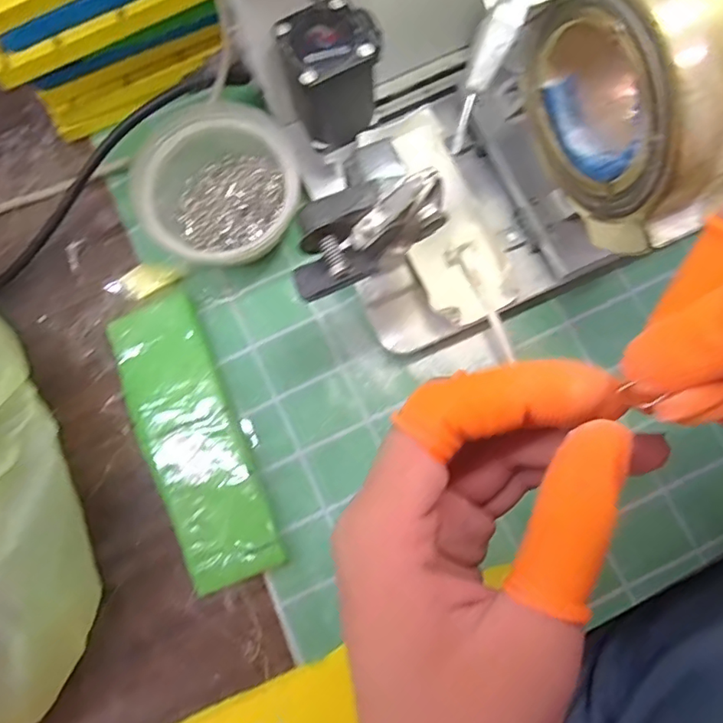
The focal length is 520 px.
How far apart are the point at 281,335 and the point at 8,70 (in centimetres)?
21.9

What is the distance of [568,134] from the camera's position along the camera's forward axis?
22.8cm

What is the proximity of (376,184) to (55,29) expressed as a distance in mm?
235

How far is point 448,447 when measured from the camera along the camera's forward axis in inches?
5.83

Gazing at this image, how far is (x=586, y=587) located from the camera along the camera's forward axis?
13.2 centimetres

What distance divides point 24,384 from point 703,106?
13.33 inches

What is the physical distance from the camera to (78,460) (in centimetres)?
33.3

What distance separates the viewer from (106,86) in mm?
357

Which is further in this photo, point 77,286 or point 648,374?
point 77,286

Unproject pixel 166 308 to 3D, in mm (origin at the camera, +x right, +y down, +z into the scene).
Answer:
(-127, -35, 341)

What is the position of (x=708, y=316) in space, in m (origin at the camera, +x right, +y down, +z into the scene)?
(0.084, -0.011, 0.127)

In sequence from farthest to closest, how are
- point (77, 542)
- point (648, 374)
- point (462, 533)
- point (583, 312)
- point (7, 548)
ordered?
point (583, 312), point (77, 542), point (7, 548), point (462, 533), point (648, 374)

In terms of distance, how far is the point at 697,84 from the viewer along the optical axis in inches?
6.36

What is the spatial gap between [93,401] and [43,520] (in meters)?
0.089

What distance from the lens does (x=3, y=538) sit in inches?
9.96

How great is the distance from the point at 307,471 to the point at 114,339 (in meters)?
0.151

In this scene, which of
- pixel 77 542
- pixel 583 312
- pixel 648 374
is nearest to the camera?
pixel 648 374

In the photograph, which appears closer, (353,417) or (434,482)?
(434,482)

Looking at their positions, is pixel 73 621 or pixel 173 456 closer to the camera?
pixel 73 621

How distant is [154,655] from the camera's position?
311 millimetres

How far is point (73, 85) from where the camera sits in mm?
347

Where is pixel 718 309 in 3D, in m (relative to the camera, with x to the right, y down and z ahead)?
(0.086, -0.013, 0.125)

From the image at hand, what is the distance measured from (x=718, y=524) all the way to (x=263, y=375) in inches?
11.28
